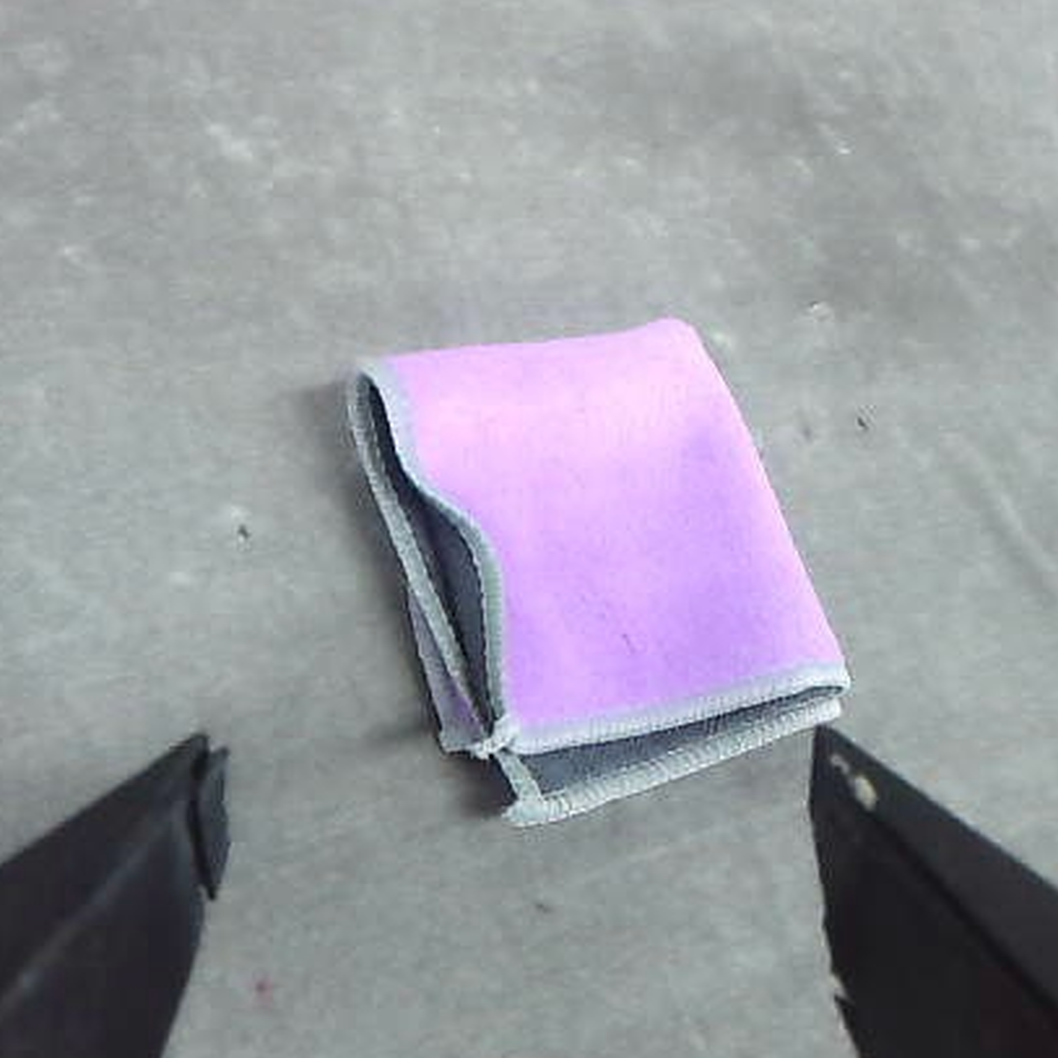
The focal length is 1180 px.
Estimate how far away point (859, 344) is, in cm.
43.0
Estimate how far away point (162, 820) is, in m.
0.106
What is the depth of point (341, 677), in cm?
30.3
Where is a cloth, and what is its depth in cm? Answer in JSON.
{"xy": [622, 630], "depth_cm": 32.3}
